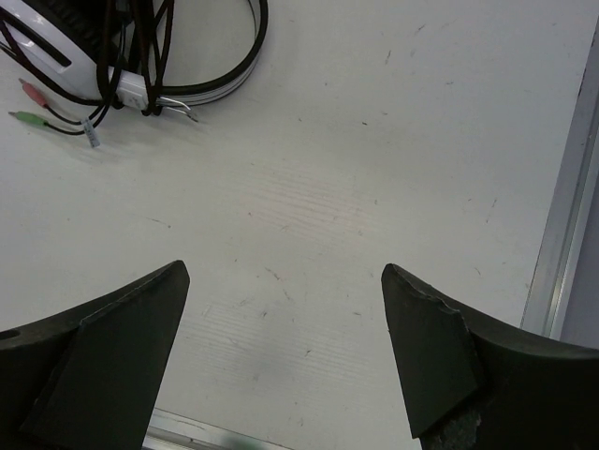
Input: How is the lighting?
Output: The lighting is somewhat dim, with a soft brighter patch near the middle of the white surface.
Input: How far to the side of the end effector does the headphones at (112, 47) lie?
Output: Left 132 mm
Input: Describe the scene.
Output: Two dark gripper fingers reach in from the bottom corners over a scuffed white surface with metallic edging. At the top left is a black and white headset wrapped in its dark cable, with one pink and one green plug. The rest of the surface is mostly empty.
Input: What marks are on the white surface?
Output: It has small dark scuffs and scratches, along with faint groups of parallel lines.
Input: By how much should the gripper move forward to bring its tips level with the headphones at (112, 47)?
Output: 190 mm
